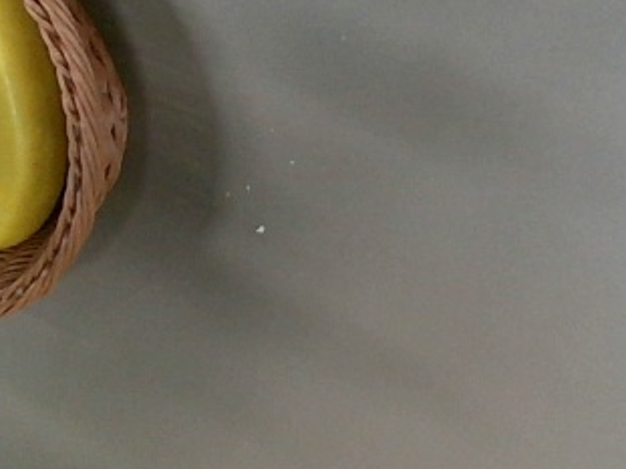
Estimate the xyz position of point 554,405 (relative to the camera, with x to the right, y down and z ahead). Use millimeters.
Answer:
(134, 96, 421)

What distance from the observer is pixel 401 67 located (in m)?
0.39

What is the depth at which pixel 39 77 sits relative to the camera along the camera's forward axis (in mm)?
429

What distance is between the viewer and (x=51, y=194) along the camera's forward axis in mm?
458

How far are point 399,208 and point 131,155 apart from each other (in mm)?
162

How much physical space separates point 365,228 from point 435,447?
14.1 centimetres

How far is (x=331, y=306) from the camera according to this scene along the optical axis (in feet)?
1.49

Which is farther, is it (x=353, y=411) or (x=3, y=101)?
(x=353, y=411)

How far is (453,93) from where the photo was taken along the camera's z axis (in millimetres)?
384

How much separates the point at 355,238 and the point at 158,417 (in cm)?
19.8

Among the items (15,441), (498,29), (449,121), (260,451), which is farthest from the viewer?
(15,441)

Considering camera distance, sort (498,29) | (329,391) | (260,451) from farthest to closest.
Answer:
1. (260,451)
2. (329,391)
3. (498,29)

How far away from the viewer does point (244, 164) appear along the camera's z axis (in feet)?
1.46

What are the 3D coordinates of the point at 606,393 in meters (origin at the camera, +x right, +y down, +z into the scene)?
(0.159, 0.087, 0.407)

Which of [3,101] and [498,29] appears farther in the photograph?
[3,101]

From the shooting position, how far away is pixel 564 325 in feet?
1.32

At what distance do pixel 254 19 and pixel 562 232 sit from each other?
195 mm

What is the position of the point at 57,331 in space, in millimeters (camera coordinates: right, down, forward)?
(-164, 63, 542)

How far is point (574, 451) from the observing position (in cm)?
42.6

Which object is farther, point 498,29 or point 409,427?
point 409,427

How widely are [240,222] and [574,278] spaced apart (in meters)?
0.19

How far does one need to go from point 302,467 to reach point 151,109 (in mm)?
239

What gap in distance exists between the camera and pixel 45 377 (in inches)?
22.06
